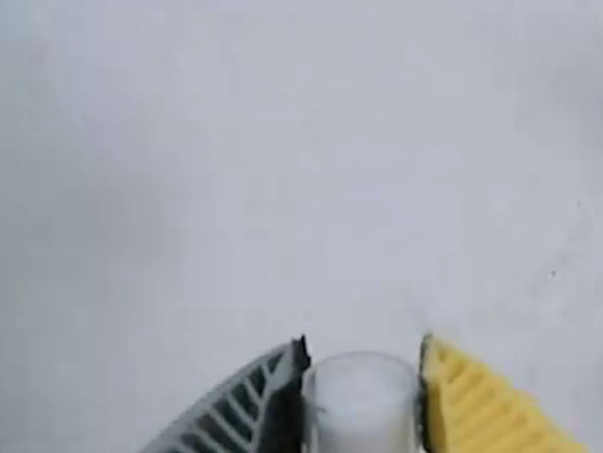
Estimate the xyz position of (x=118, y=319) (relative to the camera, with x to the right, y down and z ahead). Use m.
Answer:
(-0.067, 0.034, 0.289)

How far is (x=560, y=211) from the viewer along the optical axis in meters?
0.257

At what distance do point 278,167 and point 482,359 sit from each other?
0.099m

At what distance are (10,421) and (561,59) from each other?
0.241 m

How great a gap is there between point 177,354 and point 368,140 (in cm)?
10.5

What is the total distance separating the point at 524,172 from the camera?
0.849 ft

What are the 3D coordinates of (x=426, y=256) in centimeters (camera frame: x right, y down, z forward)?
(4.4, 1.1, 26.6)

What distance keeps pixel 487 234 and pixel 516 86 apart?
52 millimetres

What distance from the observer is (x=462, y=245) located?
0.264 meters

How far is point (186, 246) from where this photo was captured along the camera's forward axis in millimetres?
282

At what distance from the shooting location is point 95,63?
0.283 meters

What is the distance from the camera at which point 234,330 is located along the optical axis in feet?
0.923

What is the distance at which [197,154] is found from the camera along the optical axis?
0.915ft

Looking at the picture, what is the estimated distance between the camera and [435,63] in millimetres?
262

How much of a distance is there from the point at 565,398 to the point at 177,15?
0.628 ft

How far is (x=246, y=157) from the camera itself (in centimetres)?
27.6

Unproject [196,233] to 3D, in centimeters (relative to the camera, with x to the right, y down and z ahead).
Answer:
(-3.8, 0.2, 28.1)

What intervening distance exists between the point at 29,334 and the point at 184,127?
9.8 cm
